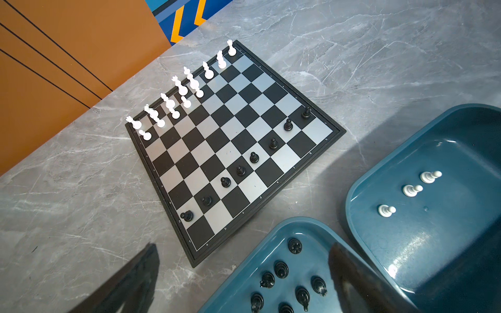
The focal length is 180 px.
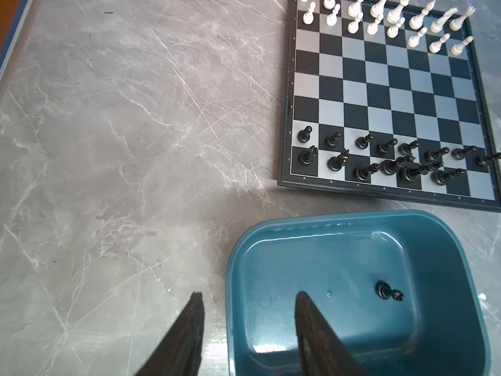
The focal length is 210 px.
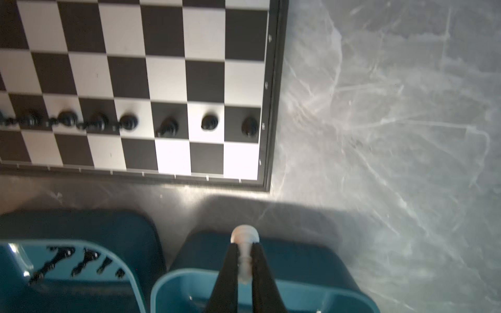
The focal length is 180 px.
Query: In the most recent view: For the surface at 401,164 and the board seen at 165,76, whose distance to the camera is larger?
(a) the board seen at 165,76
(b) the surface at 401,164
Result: (b)
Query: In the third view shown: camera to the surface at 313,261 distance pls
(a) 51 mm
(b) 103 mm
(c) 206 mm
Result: (c)
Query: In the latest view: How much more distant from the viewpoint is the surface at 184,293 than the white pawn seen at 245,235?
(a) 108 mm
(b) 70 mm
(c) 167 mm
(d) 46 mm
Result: (c)
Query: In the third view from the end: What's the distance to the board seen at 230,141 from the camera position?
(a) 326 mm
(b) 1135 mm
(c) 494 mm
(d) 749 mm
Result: (a)
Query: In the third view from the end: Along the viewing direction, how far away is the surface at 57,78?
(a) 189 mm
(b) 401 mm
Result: (b)
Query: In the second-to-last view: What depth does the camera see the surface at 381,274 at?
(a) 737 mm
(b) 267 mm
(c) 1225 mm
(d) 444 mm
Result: (b)
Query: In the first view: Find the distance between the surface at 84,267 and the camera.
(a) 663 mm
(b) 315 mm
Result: (b)
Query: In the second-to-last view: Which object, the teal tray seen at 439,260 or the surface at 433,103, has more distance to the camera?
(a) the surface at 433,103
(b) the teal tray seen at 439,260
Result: (a)
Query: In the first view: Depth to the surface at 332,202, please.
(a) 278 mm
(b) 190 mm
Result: (a)
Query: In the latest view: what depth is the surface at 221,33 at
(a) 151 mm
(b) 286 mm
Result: (a)
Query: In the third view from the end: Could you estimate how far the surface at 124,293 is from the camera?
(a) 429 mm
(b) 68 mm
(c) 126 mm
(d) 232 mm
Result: (b)
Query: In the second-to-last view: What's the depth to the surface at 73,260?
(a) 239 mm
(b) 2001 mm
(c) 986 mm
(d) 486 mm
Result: (a)
